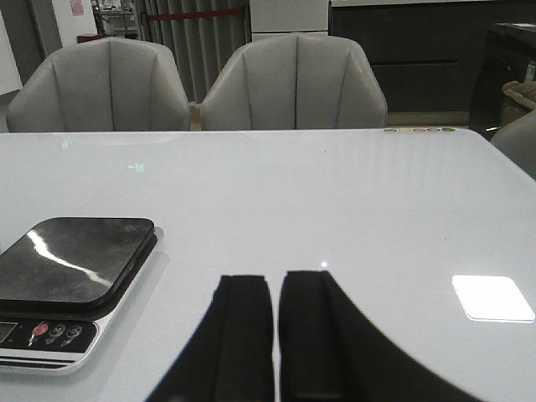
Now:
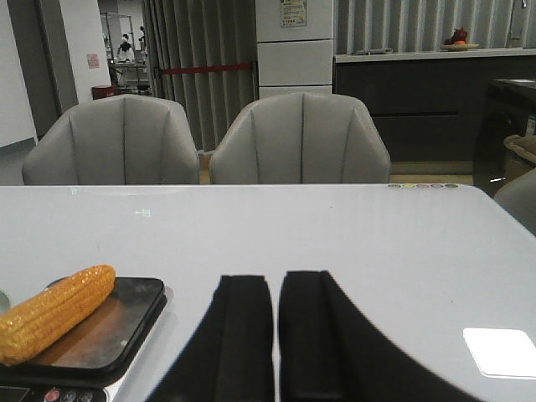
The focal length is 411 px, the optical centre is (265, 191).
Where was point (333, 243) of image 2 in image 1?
[327, 185]
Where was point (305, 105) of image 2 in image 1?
[299, 47]
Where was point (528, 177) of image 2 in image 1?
[526, 118]
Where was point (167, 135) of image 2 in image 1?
[156, 80]
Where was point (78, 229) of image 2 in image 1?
[65, 174]
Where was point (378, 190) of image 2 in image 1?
[373, 134]
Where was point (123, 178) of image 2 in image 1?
[111, 125]
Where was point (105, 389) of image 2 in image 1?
[95, 322]
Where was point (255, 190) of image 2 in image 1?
[247, 135]
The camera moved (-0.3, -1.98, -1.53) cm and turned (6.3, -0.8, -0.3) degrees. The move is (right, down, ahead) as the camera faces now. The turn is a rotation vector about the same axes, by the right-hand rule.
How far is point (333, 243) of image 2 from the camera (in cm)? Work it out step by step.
In image 1: (327, 185)
Lens distortion: small
With the camera's turn undone = (327, 185) rotated by (-6.3, 0.8, 0.3) degrees = (333, 231)
Parallax in y = 231 - 243 = -12 px
Pixels from centre = 231 - 191 = 40 px
Depth = (focal length * move down - pixels from centre * move ahead) / parallax = (411 * (-1.98) - 40 * (-1.53)) / (-12) = (-813.78 - (-61.2)) / (-12) = -752.58 / (-12) = 62.7 cm
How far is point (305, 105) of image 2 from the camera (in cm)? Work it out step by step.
In image 1: (299, 47)
Lens distortion: small
With the camera's turn undone = (299, 47) rotated by (-6.3, 0.8, 0.3) degrees = (304, 96)
Parallax in y = 96 - 105 = -9 px, too small to triangulate
Depth: about 117.4 cm
